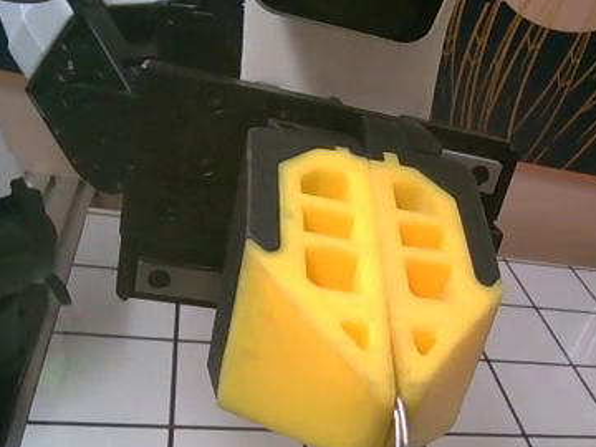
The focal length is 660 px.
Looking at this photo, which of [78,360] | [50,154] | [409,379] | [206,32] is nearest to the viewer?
[409,379]

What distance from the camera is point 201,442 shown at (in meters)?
0.474

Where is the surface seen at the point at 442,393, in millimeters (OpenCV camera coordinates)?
(25, 29, 107)

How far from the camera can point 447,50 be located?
2.439ft

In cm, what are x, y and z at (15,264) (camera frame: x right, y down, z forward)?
(-17.7, 2.7, 43.4)

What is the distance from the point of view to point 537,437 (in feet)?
1.768

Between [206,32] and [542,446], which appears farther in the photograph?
[542,446]

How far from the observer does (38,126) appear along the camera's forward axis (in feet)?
2.450

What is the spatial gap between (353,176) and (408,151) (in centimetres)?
2.1

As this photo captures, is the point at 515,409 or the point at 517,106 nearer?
the point at 515,409

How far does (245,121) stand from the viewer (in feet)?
0.515

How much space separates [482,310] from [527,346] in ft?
1.938

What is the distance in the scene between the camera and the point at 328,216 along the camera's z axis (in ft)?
0.410

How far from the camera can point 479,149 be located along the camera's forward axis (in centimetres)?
17.9

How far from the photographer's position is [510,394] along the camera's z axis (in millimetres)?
585

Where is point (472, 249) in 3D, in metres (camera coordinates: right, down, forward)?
(0.035, 0.005, 0.129)

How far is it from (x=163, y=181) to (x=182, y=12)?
0.348 feet

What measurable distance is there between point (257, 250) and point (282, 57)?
0.073 m

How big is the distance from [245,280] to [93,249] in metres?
0.585

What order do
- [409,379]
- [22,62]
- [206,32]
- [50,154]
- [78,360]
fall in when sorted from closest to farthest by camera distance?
[409,379] < [206,32] < [22,62] < [78,360] < [50,154]

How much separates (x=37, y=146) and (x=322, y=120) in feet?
2.190

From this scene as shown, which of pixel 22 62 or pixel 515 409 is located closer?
pixel 22 62

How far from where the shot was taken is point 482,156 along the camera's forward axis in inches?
7.06
